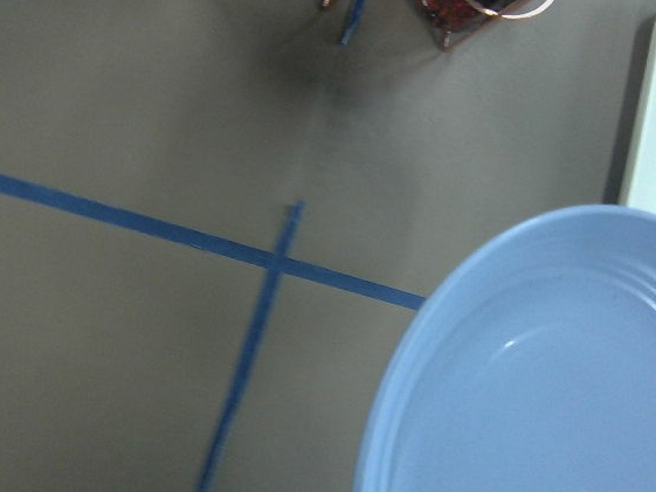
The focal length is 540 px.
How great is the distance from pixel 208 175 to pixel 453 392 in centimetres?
18.9

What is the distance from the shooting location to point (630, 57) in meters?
0.425

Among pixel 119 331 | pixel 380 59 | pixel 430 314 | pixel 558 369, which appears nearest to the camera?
pixel 430 314

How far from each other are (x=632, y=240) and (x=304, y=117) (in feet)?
0.646

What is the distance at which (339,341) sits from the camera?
33.5 cm

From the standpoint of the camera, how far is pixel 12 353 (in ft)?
0.908

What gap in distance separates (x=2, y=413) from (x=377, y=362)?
20.9 cm

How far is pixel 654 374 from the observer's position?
0.213 m

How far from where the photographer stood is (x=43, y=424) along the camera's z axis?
11.01 inches

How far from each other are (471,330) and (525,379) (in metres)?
0.030

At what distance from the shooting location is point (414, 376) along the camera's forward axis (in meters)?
0.180

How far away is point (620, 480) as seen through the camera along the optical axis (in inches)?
8.01

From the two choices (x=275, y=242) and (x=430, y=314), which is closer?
(x=430, y=314)

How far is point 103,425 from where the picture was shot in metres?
0.289

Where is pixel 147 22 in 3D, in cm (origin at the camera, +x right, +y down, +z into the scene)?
(-10.2, -12.7, 30.5)

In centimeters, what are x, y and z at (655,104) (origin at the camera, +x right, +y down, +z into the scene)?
(24.9, -10.8, 41.9)

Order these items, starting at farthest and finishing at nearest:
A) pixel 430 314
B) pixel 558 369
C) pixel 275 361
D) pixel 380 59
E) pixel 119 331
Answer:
pixel 380 59, pixel 275 361, pixel 119 331, pixel 558 369, pixel 430 314

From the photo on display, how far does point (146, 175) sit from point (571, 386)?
234 mm

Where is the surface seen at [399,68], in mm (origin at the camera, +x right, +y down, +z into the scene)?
(47, -116, 357)

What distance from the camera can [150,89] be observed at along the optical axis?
30.4 cm

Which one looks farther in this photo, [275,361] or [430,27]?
[430,27]

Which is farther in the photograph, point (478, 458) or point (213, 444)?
point (213, 444)

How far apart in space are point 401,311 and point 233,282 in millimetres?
110
